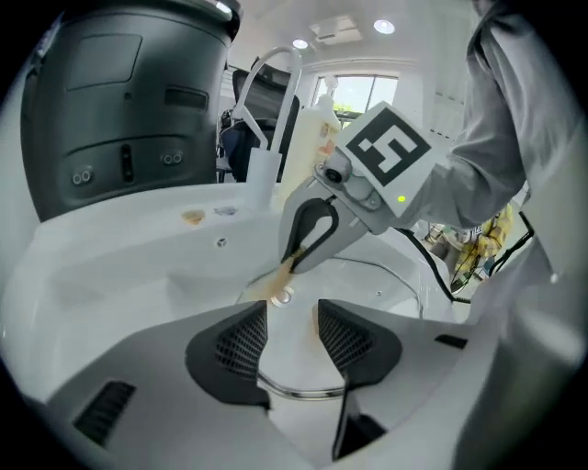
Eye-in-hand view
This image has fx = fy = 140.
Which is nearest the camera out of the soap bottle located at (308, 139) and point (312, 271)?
soap bottle located at (308, 139)

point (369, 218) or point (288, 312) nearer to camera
point (369, 218)

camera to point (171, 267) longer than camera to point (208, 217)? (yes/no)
no

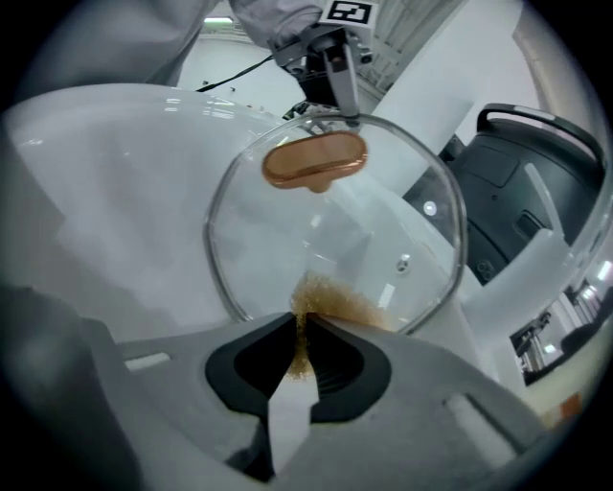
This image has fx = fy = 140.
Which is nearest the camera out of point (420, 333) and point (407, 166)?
point (420, 333)

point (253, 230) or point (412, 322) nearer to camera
point (412, 322)

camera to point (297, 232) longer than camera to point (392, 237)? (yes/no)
yes

